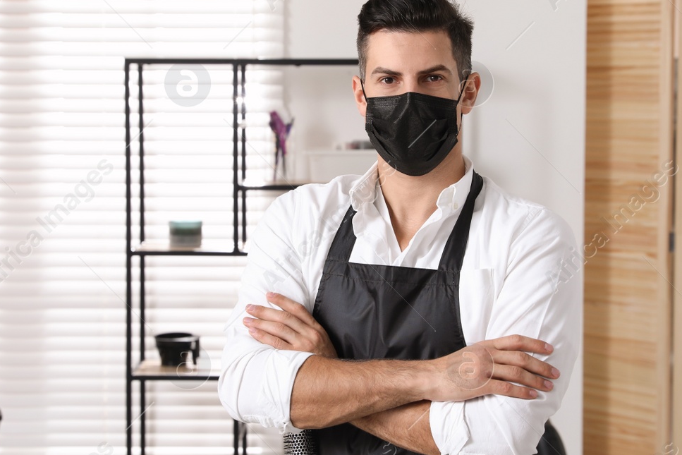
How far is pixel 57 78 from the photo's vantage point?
2.88 meters

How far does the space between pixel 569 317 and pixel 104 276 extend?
6.35 ft

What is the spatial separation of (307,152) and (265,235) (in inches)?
42.3

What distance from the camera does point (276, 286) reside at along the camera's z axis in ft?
5.00

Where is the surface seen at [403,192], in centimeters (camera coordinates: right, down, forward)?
(12, -7, 156)

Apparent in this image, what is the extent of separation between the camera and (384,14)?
1446 mm

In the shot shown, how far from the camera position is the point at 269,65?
2798mm

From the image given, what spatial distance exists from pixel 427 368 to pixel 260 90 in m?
1.73

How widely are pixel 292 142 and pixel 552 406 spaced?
67.0 inches

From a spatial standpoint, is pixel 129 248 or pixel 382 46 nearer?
pixel 382 46

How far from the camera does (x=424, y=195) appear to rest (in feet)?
5.10

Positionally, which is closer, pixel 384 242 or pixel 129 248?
pixel 384 242

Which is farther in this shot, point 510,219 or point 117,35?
point 117,35

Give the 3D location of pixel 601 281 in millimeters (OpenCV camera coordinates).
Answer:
(938, 193, 2952)

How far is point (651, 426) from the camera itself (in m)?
2.91

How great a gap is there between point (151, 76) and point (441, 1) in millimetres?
1652

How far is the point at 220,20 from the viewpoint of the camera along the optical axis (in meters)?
2.88

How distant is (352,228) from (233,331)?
30 cm

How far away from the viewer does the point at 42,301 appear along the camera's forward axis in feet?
9.58

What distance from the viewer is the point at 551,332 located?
1.40m

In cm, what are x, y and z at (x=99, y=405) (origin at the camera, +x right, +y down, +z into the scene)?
(-88, 65, 294)
